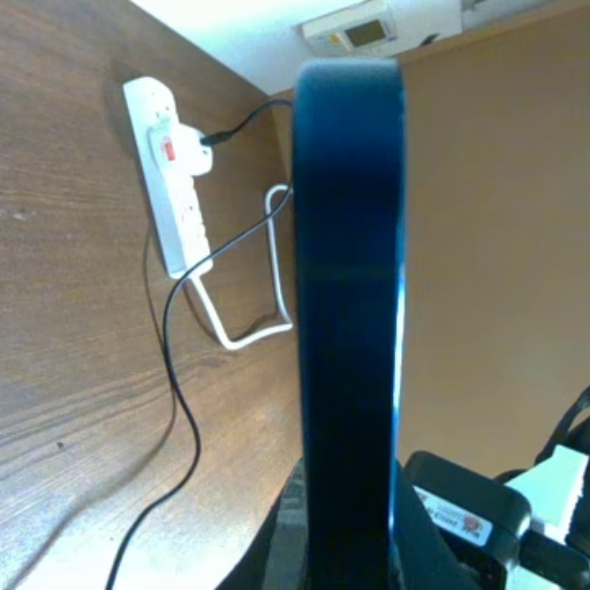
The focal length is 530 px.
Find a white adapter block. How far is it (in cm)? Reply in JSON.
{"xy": [176, 158], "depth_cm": 52.1}
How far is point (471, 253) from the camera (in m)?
0.915
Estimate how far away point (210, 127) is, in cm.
71.7
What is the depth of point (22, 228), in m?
0.381
